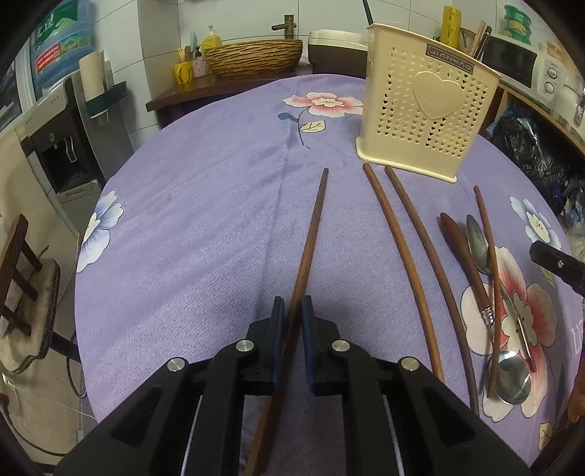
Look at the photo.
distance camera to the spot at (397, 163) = 22.1 centimeters
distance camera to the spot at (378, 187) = 19.2 centimeters
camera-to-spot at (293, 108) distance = 32.8 centimeters
